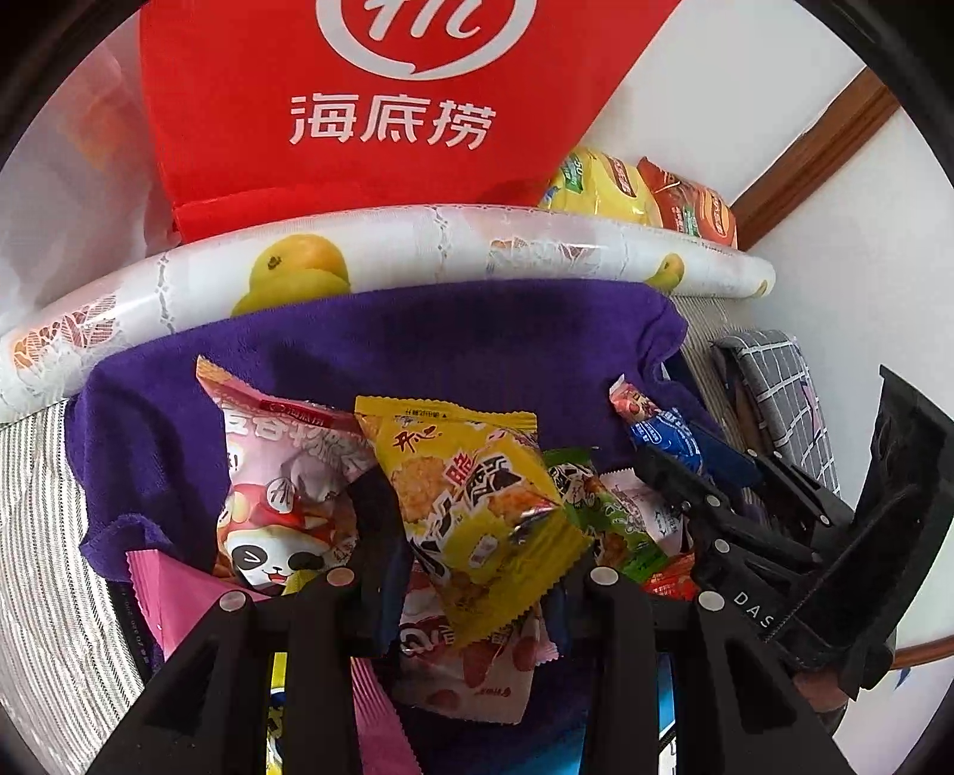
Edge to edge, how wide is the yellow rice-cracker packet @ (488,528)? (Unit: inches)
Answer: 1.6 inches
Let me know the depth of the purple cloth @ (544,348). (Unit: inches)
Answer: 8.0 inches
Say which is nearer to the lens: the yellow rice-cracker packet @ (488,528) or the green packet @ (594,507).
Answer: the yellow rice-cracker packet
